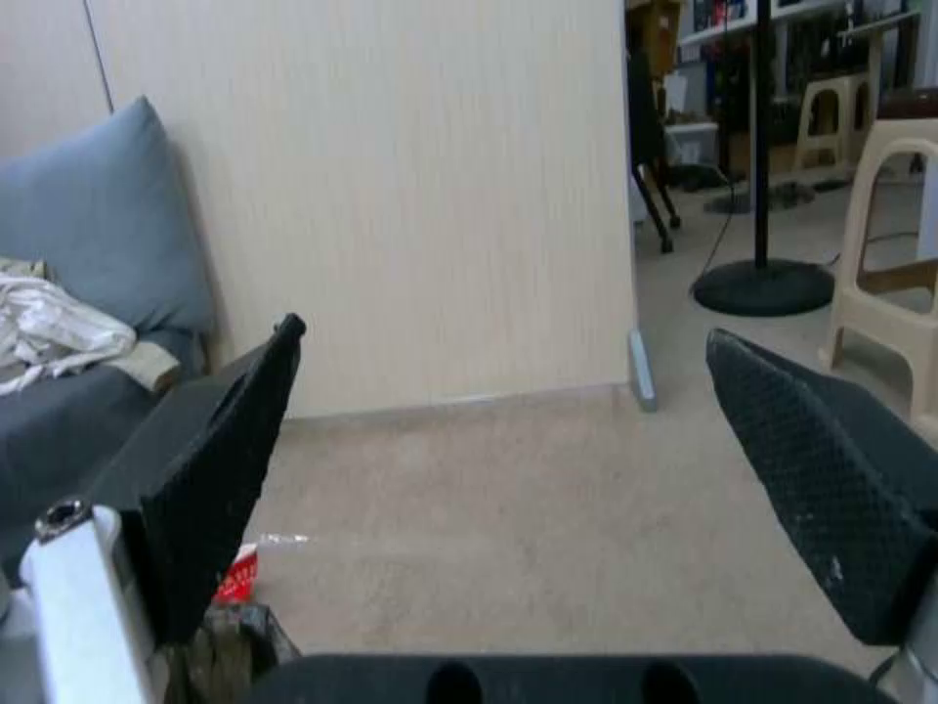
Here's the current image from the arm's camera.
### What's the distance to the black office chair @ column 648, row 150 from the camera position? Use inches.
83.8

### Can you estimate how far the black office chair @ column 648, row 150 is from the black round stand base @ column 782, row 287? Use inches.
34.2

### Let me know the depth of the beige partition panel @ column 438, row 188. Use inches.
45.7

